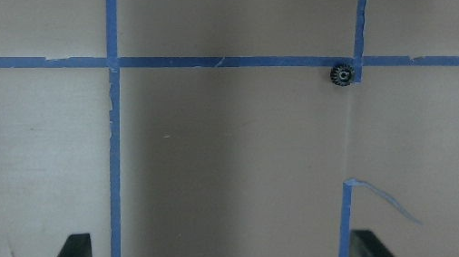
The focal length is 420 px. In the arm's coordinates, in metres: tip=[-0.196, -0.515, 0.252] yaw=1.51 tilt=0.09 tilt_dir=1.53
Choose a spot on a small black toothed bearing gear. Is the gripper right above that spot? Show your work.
Small black toothed bearing gear: at (342, 73)
Going straight down, the gripper lands at: (177, 118)
Gap right in the image: about 0.164 m
Gap up in the image: about 0.042 m
Image right, in the arm's axes = (cos(yaw), sin(yaw)) = (cos(1.51), sin(1.51)) = (0.061, 0.998)
Image up, in the arm's axes = (-sin(yaw), cos(yaw)) = (-0.998, 0.061)
Move = gap right * image right + gap up * image up = 0.164 * (0.061, 0.998) + 0.042 * (-0.998, 0.061) = (-0.032, 0.166) m
New position = tip + move = (-0.196, -0.515) + (-0.032, 0.166) = (-0.228, -0.349) m
Distance to move = sqrt((-0.032)^2 + 0.166^2) = 0.169 m
Lined up (within 0.02 m)? 0.169 >= 0.02, so no
